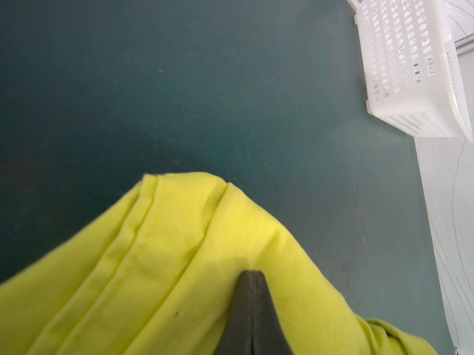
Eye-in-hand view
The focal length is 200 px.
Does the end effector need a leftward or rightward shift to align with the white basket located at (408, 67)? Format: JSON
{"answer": "right"}
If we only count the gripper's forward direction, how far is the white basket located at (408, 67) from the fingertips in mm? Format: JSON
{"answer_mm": 245}
